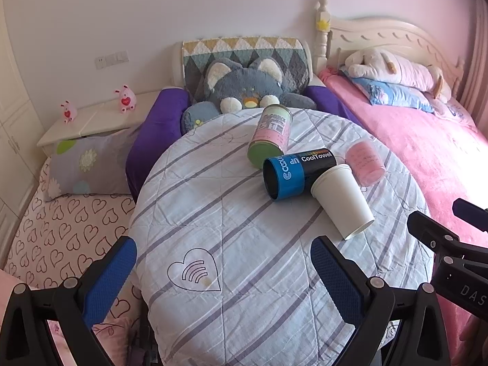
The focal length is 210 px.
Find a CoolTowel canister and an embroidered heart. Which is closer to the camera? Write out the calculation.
CoolTowel canister: pixel (290, 174), depth ~ 28.5 cm
Embroidered heart: pixel (195, 273), depth ~ 24.9 cm
Compare the depths: 24.9 < 28.5
Closer to the camera: embroidered heart
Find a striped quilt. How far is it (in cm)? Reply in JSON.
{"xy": [237, 298], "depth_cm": 22.3}
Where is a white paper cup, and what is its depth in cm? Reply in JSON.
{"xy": [336, 190], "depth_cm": 26.1}
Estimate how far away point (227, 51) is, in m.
0.953
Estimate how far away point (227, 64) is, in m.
0.913
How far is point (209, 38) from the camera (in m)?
1.020
